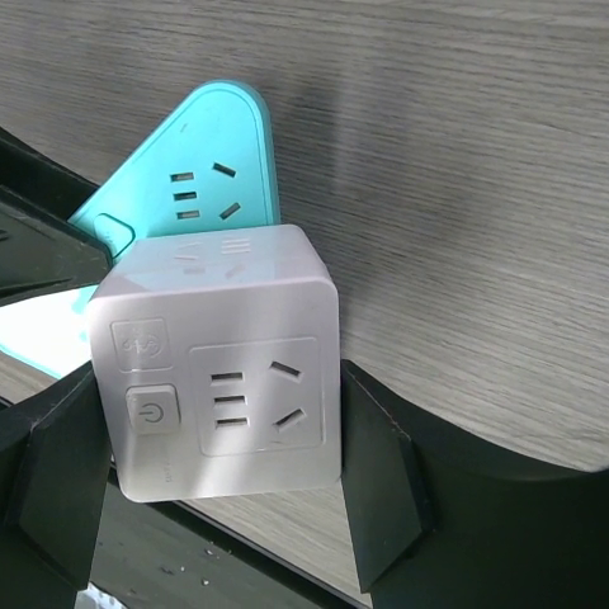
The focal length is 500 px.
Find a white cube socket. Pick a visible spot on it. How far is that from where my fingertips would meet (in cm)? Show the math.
Where the fingertips would meet: at (226, 364), depth ≈ 14.9 cm
White cube socket: at (215, 341), depth ≈ 11.3 cm
Forward = object depth - fingertip depth = 11.3 - 14.9 = -3.6 cm
Right of the fingertips ≈ -0.2 cm
Down from the fingertips ≈ -0.9 cm
Straight-line distance = √(forward² + right² + down²) = √((-3.6)² + (-0.2)² + (-0.9)²) = 3.7 cm
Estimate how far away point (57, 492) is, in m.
0.093
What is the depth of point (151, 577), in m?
0.354
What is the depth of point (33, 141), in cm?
28.2
